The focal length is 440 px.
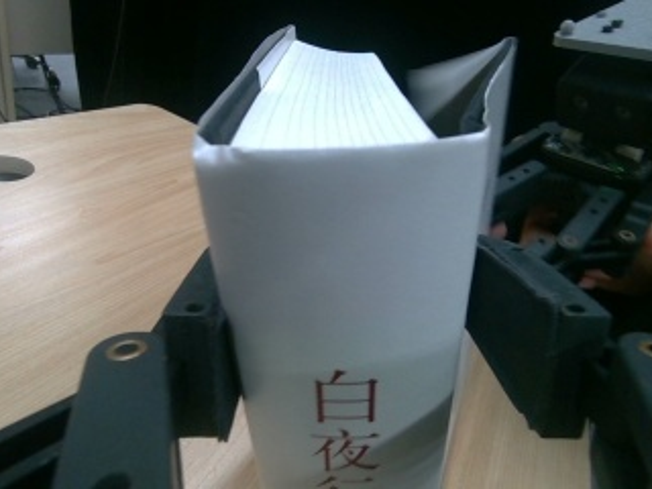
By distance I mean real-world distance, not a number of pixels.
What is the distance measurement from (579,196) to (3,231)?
14.81 inches

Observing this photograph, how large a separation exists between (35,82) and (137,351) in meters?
2.28

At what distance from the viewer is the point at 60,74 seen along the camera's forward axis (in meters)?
1.87

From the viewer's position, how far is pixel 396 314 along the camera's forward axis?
7.0cm

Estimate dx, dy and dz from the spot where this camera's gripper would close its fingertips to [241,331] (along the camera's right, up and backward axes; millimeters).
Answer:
(-22, -7, 39)

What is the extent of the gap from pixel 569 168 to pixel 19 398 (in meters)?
0.30

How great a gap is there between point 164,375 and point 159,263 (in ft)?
0.97

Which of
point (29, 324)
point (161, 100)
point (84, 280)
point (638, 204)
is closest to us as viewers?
point (638, 204)

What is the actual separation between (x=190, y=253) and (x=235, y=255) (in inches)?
12.11

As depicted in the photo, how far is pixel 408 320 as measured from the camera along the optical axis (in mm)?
71

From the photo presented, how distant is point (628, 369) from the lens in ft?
0.19

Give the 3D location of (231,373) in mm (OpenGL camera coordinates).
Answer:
(-17, -23, -80)

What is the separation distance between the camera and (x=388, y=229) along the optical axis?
0.203ft

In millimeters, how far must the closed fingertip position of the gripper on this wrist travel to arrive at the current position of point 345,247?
52

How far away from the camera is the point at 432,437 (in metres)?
0.09

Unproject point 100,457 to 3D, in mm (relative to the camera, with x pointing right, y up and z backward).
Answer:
(-25, -23, -48)

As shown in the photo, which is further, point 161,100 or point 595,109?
point 161,100

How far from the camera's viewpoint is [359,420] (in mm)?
80

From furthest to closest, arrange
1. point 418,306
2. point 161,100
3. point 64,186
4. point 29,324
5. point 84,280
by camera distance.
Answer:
1. point 161,100
2. point 64,186
3. point 84,280
4. point 29,324
5. point 418,306

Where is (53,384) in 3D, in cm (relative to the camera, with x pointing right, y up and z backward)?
(-14.7, -7.5, -23.3)

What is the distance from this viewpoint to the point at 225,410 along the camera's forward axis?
0.08m

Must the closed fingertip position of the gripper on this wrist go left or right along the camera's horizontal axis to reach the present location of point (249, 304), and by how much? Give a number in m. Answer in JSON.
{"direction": "left", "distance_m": 0.020}

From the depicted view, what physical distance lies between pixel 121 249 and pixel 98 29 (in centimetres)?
123.2

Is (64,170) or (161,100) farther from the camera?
(161,100)

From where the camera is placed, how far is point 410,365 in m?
0.08

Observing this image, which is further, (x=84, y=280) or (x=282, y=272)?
(x=84, y=280)

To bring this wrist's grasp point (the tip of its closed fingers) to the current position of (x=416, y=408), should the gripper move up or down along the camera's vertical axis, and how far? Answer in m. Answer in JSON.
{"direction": "down", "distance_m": 0.023}
